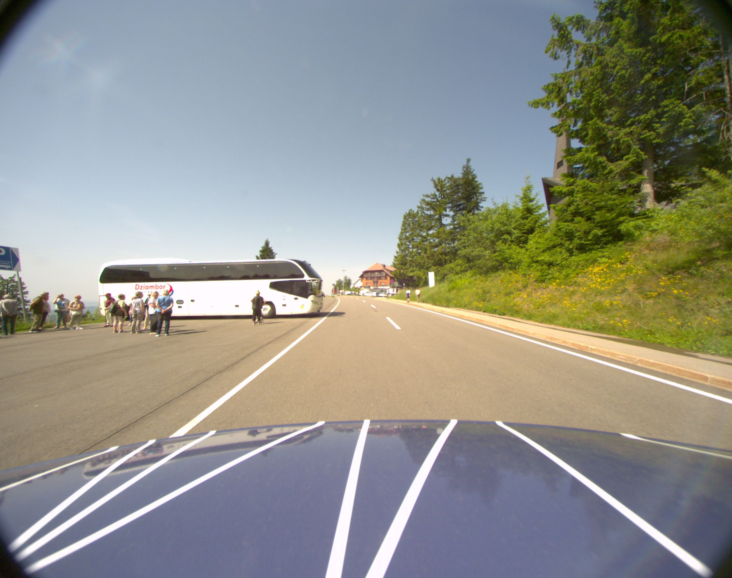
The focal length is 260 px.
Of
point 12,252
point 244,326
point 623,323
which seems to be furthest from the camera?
point 12,252

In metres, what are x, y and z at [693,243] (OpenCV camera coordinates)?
(9.67, -1.42, 7.63)

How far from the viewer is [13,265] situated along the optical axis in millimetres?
13320

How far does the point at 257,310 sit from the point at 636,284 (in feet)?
49.6

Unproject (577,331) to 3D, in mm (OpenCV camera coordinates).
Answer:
(7500, 1415, 9163)

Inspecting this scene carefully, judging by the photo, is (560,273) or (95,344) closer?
(95,344)

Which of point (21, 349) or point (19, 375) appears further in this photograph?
point (21, 349)

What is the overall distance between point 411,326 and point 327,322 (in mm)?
4533

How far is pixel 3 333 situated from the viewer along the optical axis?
10.3 metres

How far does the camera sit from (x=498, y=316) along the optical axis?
14255mm

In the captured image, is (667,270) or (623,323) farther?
(667,270)

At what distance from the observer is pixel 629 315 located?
8369 mm

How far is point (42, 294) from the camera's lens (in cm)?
1132

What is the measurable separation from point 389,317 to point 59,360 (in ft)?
39.9

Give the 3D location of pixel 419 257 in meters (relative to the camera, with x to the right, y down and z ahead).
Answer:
(10.52, -6.97, 51.77)

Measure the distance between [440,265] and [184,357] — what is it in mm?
45955

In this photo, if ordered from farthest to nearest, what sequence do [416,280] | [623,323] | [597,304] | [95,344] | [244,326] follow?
1. [416,280]
2. [244,326]
3. [597,304]
4. [95,344]
5. [623,323]

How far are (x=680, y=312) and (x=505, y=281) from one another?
1079 cm

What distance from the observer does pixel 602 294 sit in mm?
10189

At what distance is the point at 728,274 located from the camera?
725 centimetres

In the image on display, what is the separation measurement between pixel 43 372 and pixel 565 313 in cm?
1599

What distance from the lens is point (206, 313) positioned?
47.9 ft

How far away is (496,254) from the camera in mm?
19248
